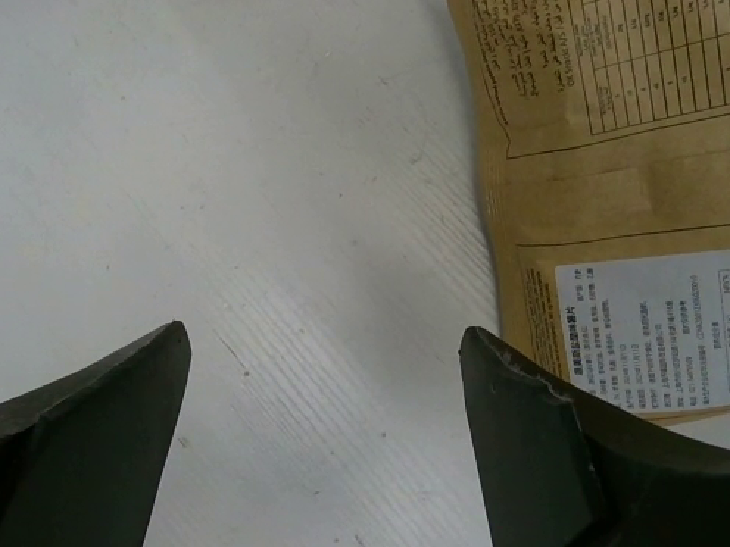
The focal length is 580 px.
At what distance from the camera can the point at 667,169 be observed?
20.2cm

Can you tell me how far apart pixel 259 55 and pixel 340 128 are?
0.181 feet

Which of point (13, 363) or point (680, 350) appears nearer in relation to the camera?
point (680, 350)

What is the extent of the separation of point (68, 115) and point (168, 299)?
109mm

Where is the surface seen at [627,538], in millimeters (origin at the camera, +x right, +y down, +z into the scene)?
(29, 29, 63)

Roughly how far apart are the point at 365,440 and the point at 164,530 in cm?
11.3

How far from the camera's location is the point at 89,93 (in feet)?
0.952

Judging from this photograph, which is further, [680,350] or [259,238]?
[259,238]

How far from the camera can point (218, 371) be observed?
11.12 inches

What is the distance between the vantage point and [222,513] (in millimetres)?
282

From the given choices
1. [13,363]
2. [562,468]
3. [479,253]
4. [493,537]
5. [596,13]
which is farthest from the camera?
[13,363]

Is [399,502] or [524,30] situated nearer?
[524,30]

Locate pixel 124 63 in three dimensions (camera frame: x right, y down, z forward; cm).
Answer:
(-12.2, -10.7, 28.8)

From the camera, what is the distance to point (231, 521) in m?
0.282

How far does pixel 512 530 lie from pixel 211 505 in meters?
0.215

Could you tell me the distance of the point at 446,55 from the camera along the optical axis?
0.272 m

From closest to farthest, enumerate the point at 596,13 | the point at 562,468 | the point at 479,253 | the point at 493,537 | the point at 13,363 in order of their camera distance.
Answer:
the point at 562,468, the point at 493,537, the point at 596,13, the point at 479,253, the point at 13,363

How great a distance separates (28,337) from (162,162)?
11.6 cm

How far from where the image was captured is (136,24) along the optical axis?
0.288 m

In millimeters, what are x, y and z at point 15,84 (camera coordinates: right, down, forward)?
(-183, -99, 294)

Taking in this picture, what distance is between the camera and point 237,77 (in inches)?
11.11

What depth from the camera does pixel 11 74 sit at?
0.967 feet

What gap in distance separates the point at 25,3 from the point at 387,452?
0.295 metres
